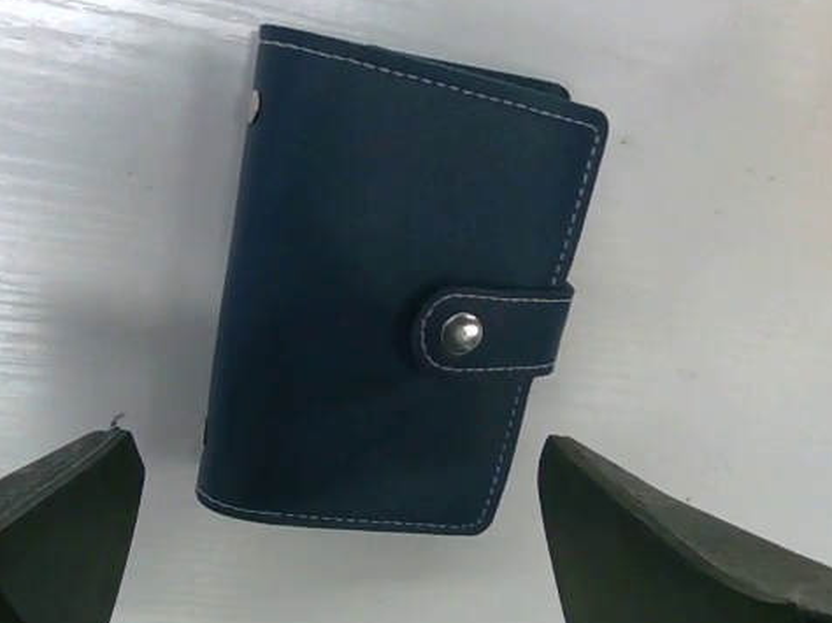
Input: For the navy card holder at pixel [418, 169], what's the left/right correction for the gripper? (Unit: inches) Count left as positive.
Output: -0.6
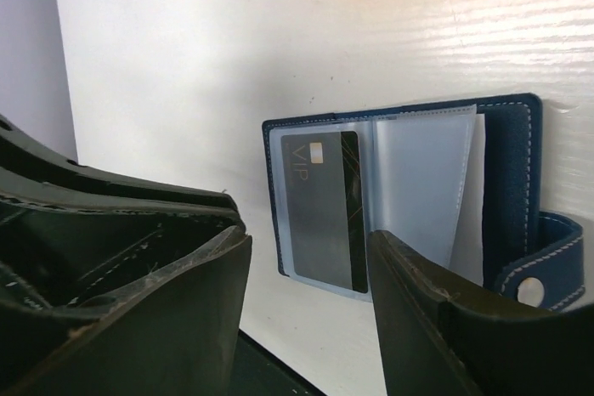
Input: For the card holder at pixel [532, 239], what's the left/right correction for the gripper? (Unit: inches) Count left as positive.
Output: -3.3
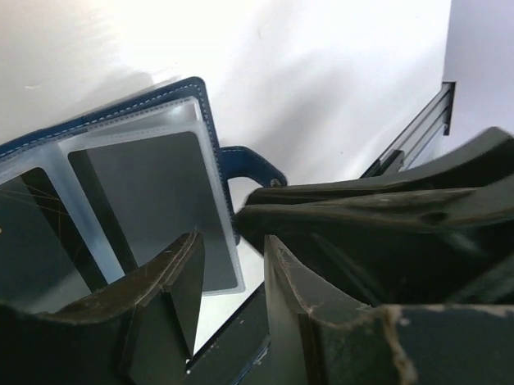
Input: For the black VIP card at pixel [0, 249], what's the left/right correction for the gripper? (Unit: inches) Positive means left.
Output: 3.3
